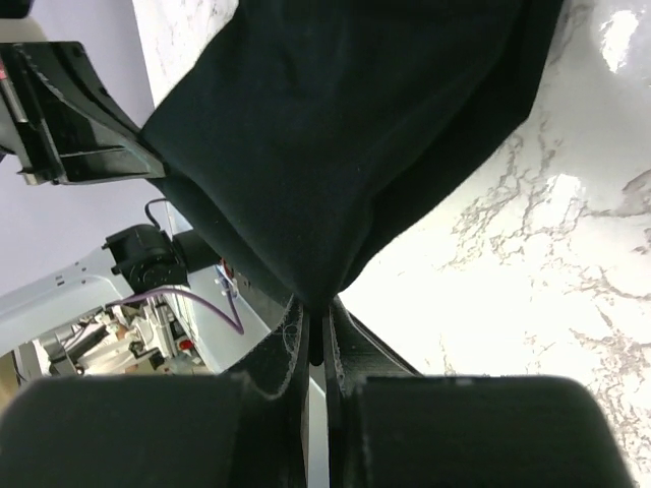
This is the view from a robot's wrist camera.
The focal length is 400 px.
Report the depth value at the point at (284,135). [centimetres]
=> 20 cm
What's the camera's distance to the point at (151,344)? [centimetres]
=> 149 cm
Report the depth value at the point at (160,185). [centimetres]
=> 30 cm
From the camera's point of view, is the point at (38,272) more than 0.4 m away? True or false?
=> true
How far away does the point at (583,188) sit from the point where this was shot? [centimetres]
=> 17 cm
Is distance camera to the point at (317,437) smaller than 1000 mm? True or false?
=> true
